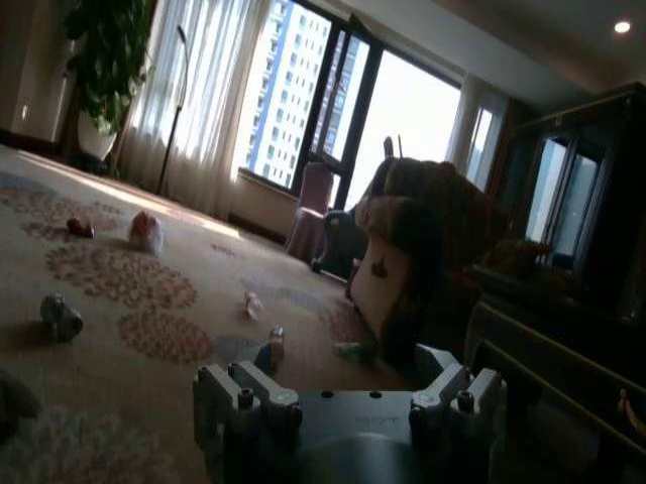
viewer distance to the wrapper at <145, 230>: 1.73 m
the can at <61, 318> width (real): 0.08 m
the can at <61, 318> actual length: 0.12 m
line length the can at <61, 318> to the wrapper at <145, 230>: 0.94 m
